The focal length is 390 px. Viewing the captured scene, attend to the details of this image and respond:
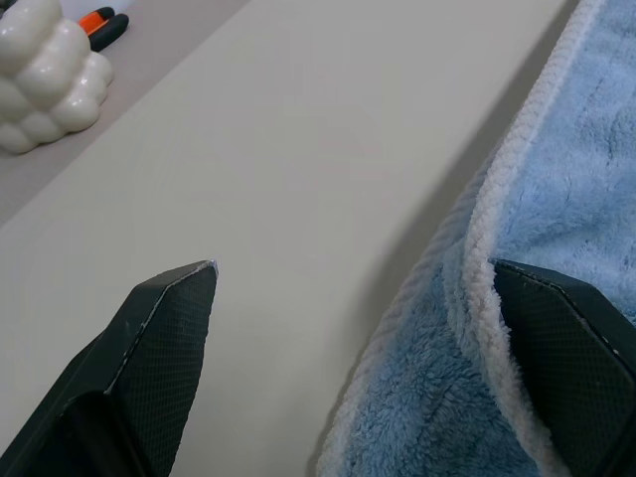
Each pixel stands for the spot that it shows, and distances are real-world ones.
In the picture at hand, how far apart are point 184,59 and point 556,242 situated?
30.4 cm

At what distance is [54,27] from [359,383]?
34.6cm

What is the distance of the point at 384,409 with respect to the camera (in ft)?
0.311

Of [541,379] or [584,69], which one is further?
[584,69]

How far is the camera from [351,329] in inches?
5.02

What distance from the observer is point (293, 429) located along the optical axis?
0.363 ft

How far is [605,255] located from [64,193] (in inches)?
11.22

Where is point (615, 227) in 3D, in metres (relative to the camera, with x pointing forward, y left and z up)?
(0.104, -0.081, 0.003)

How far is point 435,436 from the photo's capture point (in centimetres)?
8.9

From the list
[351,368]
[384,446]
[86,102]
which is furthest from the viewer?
[86,102]

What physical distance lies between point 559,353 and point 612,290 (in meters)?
0.039

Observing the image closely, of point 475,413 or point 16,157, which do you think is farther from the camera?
point 16,157

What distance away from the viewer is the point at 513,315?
3.06 inches

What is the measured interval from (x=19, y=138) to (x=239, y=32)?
0.191 metres

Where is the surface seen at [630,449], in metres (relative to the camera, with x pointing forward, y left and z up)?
(0.057, -0.046, -0.031)

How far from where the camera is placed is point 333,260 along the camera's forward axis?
14.6 centimetres

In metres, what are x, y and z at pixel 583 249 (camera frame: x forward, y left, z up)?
(0.101, -0.070, -0.003)

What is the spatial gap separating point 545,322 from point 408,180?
3.76 inches

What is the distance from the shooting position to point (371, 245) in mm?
145

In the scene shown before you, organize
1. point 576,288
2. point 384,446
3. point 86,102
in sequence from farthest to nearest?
point 86,102 → point 384,446 → point 576,288

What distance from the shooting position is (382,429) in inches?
3.66

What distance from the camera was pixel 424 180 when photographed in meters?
0.155
